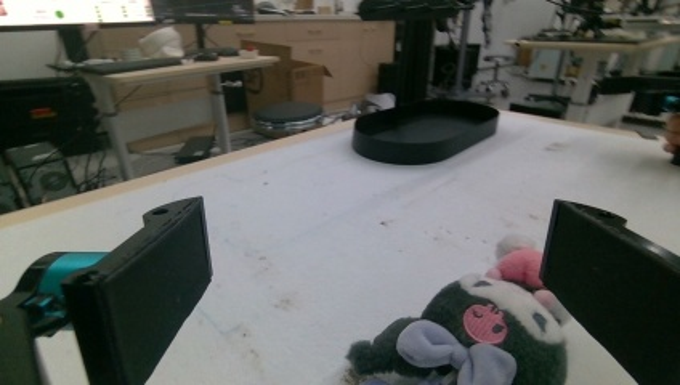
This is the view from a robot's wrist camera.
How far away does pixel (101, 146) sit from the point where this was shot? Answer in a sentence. Pixel (101, 146) has a depth from the camera of 235.1 cm.
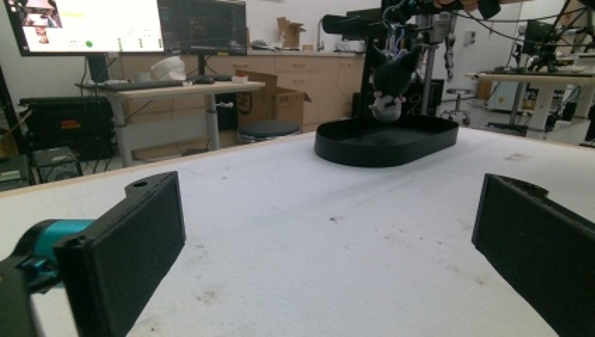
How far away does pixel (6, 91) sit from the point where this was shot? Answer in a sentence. Pixel (6, 91) has a depth from the camera of 205.9 cm.
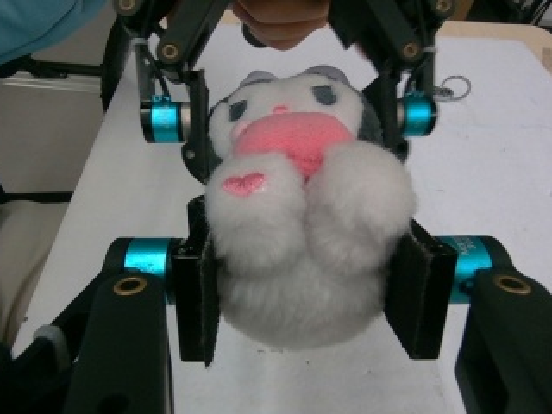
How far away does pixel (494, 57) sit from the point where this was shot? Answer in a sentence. Pixel (494, 57) has a depth from the camera of 48.6 cm.
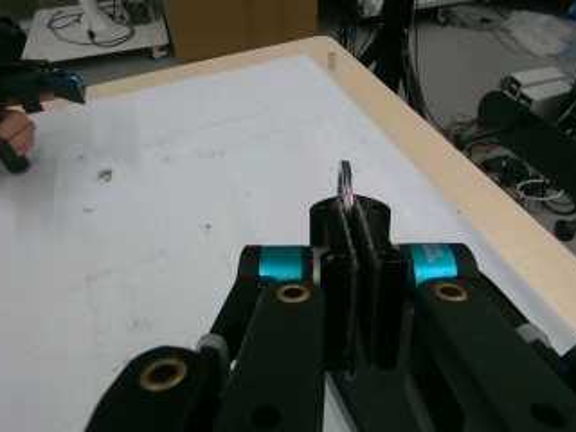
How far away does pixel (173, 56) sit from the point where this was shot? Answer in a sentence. Pixel (173, 56) has a depth from the camera of 202.7 cm.
